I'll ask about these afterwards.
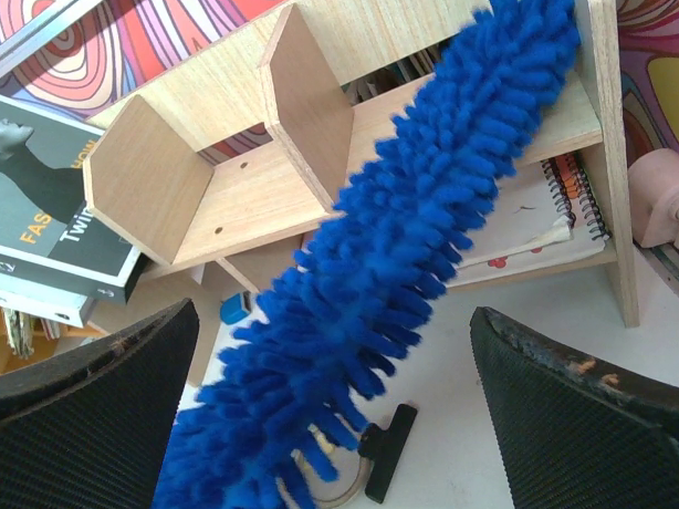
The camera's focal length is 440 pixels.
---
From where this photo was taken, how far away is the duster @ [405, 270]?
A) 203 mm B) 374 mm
A) 203 mm

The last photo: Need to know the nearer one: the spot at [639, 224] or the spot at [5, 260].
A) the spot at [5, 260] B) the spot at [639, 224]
A) the spot at [5, 260]

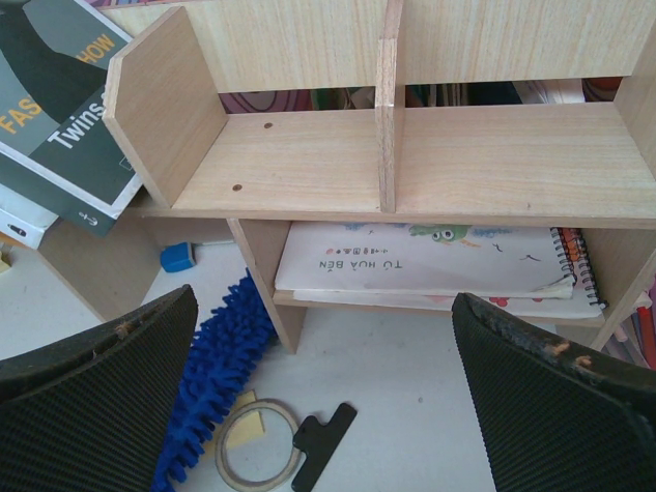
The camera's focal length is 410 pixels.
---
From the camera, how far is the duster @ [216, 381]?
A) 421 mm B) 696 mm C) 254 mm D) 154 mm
A) 421 mm

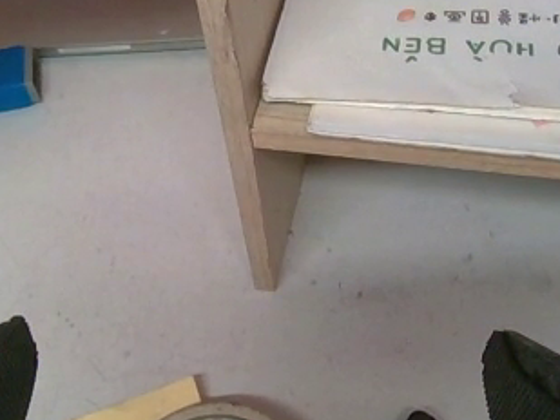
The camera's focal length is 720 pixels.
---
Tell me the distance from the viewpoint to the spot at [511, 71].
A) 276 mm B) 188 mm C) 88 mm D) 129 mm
A) 276 mm

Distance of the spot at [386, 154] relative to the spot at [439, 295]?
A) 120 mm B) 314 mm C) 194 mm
A) 120 mm

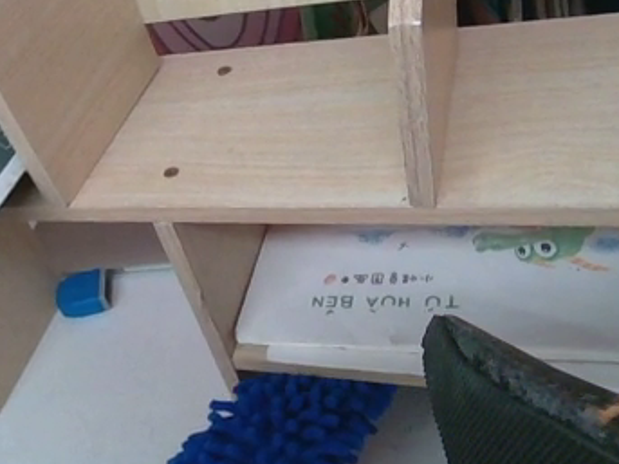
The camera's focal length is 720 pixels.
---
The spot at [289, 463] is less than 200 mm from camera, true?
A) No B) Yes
A) No

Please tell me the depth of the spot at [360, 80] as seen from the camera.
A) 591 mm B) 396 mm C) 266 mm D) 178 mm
B) 396 mm

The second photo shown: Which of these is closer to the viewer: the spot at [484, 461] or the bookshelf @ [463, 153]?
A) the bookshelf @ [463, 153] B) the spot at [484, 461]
A) the bookshelf @ [463, 153]

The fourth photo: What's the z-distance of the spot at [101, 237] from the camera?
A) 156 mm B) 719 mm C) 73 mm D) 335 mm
B) 719 mm

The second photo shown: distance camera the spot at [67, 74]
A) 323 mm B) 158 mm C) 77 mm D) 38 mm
A) 323 mm

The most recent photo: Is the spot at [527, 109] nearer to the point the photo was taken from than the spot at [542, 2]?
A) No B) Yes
B) Yes

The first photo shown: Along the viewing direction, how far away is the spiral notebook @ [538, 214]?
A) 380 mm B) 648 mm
A) 380 mm

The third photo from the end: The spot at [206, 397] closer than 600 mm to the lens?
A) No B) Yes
B) Yes

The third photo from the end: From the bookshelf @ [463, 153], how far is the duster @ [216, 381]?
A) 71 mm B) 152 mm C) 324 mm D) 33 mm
C) 324 mm

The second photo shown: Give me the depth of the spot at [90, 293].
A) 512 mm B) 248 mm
A) 512 mm

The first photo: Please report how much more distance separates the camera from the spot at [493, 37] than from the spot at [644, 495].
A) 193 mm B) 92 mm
A) 193 mm

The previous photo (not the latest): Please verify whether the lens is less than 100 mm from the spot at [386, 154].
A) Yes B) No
B) No

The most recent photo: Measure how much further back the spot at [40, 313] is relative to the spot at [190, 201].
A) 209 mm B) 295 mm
B) 295 mm

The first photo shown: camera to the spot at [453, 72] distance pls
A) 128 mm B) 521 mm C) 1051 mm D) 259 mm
D) 259 mm

